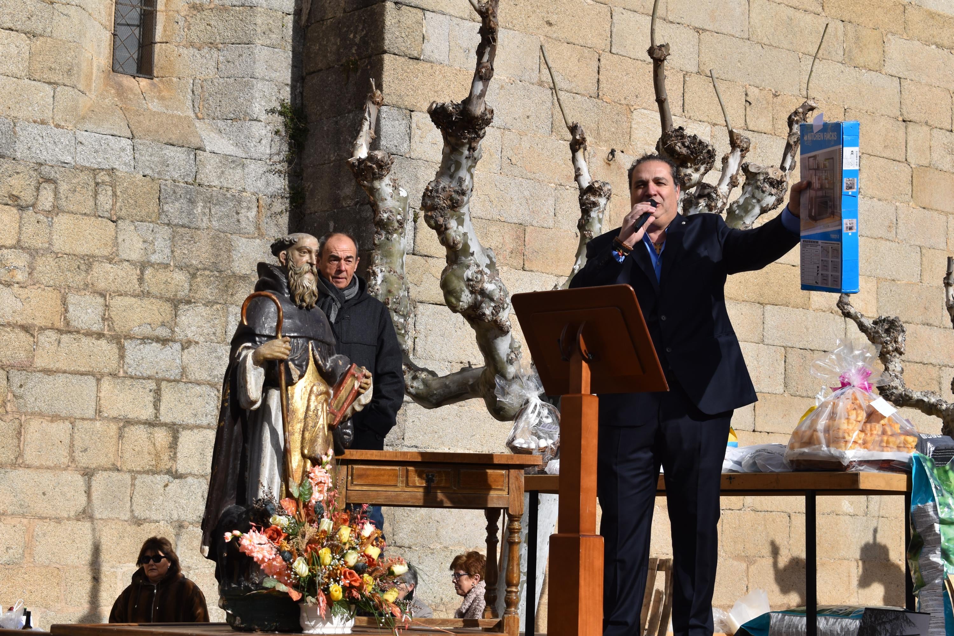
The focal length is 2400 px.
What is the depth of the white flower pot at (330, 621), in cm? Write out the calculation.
Opposite edges: (299, 618), (354, 618)
Real span ~ 17.1 cm
Span in pixels = 354 - 299 = 55 px
Depth = focal length * real span / span in pixels = 2400 * 17.1 / 55 = 746.2 cm
